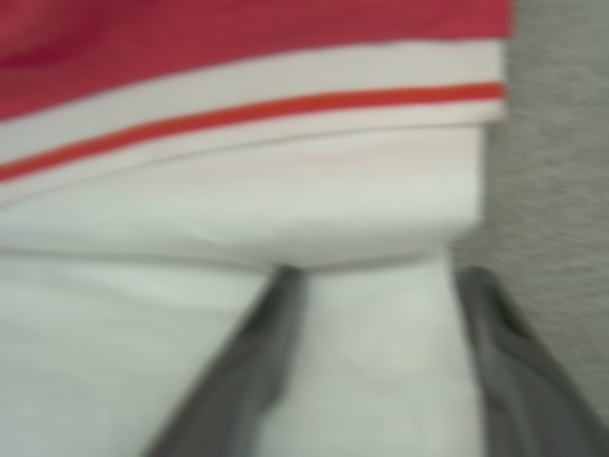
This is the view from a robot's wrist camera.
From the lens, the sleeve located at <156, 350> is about ten centimetres away.
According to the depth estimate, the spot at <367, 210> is nine centimetres from the camera.
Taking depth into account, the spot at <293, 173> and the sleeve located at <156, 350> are five centimetres apart.
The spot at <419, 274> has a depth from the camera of nine centimetres.
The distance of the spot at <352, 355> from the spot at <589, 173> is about seven centimetres.
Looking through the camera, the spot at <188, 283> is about ten centimetres away.
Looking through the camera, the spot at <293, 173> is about nine centimetres away.
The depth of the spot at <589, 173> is nine centimetres.
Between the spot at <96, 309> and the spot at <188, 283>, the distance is two centimetres.
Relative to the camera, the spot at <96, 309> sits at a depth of ten centimetres.
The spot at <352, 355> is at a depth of nine centimetres.
